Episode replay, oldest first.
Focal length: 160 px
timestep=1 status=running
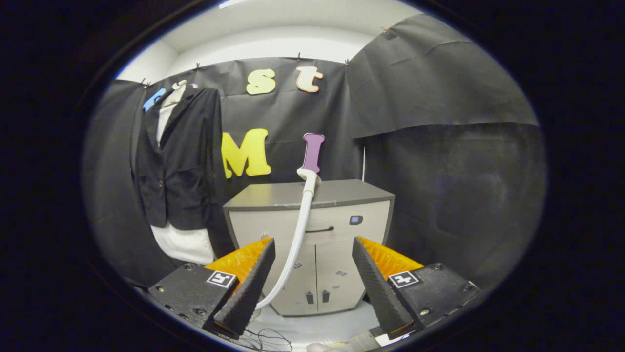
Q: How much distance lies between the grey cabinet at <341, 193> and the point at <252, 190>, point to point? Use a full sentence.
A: Measured point to point, the grey cabinet at <341, 193> and the point at <252, 190> are 31.3 cm apart.
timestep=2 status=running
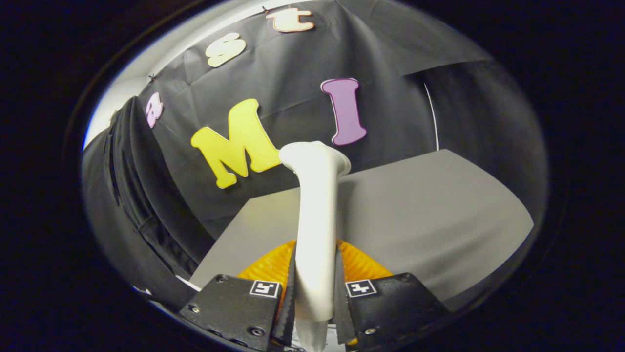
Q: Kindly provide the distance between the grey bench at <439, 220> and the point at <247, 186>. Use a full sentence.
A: As the crow flies, the grey bench at <439, 220> to the point at <247, 186> is 66.9 cm.
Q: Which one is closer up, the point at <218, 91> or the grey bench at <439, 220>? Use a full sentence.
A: Out of the point at <218, 91> and the grey bench at <439, 220>, closest to the camera is the grey bench at <439, 220>.
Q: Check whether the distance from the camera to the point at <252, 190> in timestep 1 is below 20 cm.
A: Nope
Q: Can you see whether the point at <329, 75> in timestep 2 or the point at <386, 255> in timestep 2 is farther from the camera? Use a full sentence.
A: When the point at <329, 75> in timestep 2 and the point at <386, 255> in timestep 2 are compared by camera distance, the farther is the point at <329, 75> in timestep 2.
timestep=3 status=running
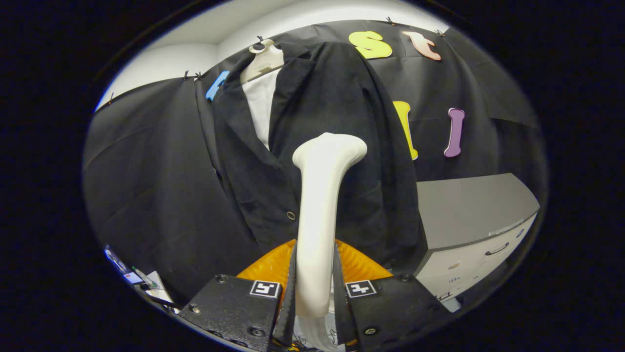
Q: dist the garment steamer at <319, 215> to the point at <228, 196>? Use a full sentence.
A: The distance separating the garment steamer at <319, 215> and the point at <228, 196> is roughly 40.1 cm.
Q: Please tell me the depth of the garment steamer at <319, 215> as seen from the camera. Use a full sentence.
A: The z-distance from the camera to the garment steamer at <319, 215> is 12.6 cm.
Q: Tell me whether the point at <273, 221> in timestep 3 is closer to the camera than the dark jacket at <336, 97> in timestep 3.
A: Nope
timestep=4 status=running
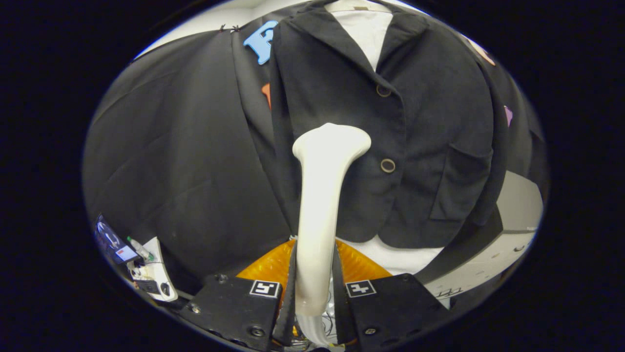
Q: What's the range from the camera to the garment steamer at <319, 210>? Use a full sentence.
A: The depth of the garment steamer at <319, 210> is 12.7 cm.
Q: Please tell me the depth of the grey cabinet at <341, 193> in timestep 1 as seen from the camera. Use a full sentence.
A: The distance between the lens and the grey cabinet at <341, 193> in timestep 1 is 49.1 cm.
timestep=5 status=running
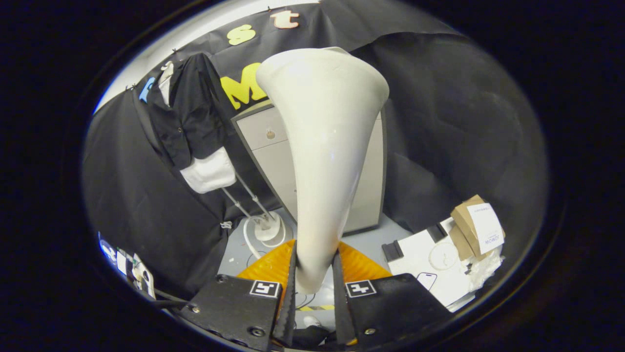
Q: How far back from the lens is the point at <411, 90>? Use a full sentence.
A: From where the picture was taken, the point at <411, 90> is about 46.2 cm away.
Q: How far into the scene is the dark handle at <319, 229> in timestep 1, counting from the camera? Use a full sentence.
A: The distance between the lens and the dark handle at <319, 229> in timestep 1 is 42.5 cm.
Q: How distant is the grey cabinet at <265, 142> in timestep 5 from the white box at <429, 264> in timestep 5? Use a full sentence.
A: The 3D distance between the white box at <429, 264> in timestep 5 and the grey cabinet at <265, 142> in timestep 5 comes to 82.3 cm.
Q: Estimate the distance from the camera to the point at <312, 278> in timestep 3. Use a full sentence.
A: The point at <312, 278> in timestep 3 lies at roughly 9.6 cm from the camera.
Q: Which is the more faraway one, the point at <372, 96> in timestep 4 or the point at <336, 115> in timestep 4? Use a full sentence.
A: Of the point at <372, 96> in timestep 4 and the point at <336, 115> in timestep 4, the one sitting further away is the point at <336, 115> in timestep 4.
